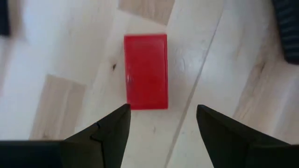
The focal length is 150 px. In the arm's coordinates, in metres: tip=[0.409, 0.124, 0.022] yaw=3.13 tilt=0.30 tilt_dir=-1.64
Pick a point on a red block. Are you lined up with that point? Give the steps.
Red block: at (146, 71)
Spot straight below the gripper: (162, 106)
Error right in the picture ~ -0.013 m
Error up in the picture ~ 0.029 m
Picture right, in the arm's axes = (cos(yaw), sin(yaw)) = (cos(3.13), sin(3.13)) = (-1.000, 0.012)
Picture up, in the arm's axes = (-sin(yaw), cos(yaw)) = (-0.012, -1.000)
Move = error right * picture right + error up * picture up = -0.013 * (-1.000, 0.012) + 0.029 * (-0.012, -1.000) = (0.013, -0.029) m
Goal = tip + move = (0.409, 0.124) + (0.013, -0.029) = (0.422, 0.095) m
Length of the move = sqrt(0.013**2 + (-0.029)**2) = 0.032 m
Lined up (within 0.02 m)? 0.032 >= 0.02, so no
